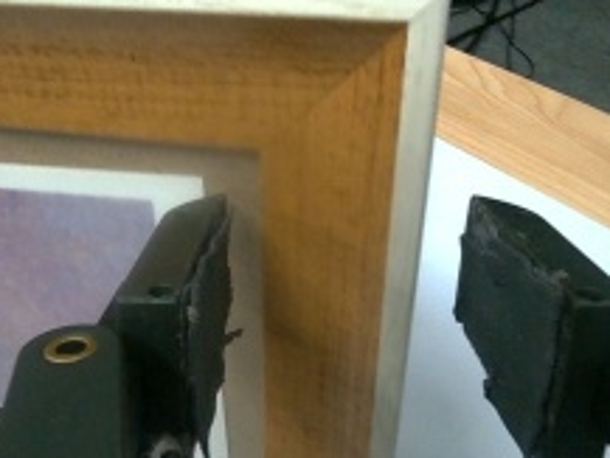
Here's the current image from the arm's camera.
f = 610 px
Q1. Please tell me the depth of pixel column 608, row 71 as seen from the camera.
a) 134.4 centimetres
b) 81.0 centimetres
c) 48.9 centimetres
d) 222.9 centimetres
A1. a

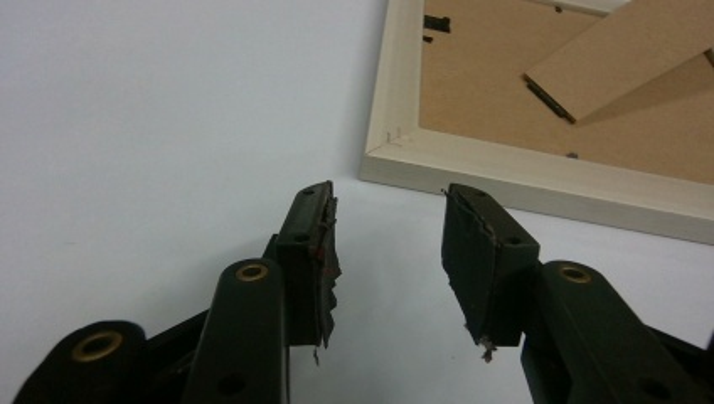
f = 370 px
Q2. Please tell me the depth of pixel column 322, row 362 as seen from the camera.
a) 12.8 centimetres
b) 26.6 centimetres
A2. a

